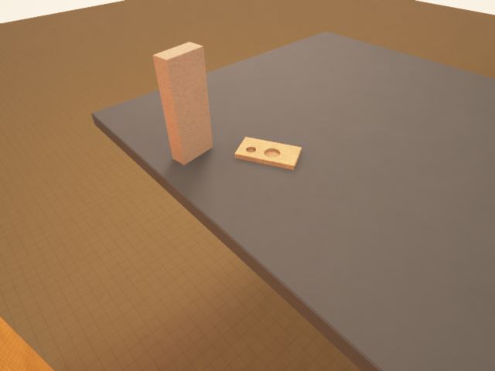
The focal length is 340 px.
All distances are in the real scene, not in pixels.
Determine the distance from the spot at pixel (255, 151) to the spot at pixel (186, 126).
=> 4.8in.
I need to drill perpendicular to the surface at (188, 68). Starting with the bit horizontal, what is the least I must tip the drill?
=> 0 deg.
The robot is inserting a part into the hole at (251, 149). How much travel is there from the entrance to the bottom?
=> 0.3in.
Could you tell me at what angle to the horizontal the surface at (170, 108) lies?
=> 89 deg.
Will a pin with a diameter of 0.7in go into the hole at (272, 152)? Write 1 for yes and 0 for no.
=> 1
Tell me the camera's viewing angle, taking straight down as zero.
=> 49 deg.
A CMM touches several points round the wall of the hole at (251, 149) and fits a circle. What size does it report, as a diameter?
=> 0.7in.
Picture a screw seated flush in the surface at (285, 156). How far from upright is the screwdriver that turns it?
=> 0 deg.
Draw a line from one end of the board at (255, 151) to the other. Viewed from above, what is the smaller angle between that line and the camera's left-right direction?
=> 20 deg.
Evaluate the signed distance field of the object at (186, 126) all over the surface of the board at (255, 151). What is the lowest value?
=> 1.9in.
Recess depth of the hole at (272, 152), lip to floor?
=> 0.3in.
